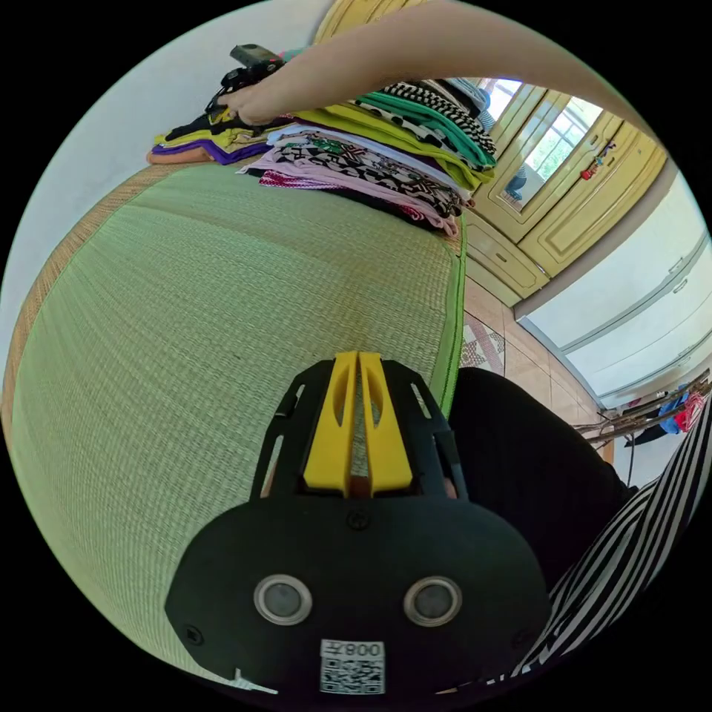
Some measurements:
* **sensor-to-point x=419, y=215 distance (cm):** 34.5
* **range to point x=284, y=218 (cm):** 28.8
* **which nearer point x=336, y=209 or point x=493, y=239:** point x=336, y=209
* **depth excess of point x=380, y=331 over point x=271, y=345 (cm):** 4.1
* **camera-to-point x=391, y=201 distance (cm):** 34.0
